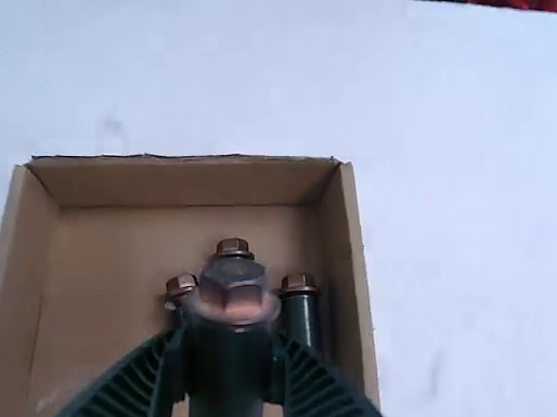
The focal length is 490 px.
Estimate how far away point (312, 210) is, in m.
0.25
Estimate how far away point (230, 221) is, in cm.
25.0
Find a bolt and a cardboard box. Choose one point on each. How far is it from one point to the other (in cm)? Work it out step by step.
Bolt: at (235, 248), depth ≈ 24.1 cm
Cardboard box: at (98, 230), depth ≈ 25.1 cm
Offset in the image plane ≈ 7.1 cm
Depth offset = 25.1 - 24.1 = 1.0 cm
Distance = √(offset in the image plane² + depth offset²) = √(7.1² + 1.0²) = 7.2 cm
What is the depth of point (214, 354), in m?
0.11
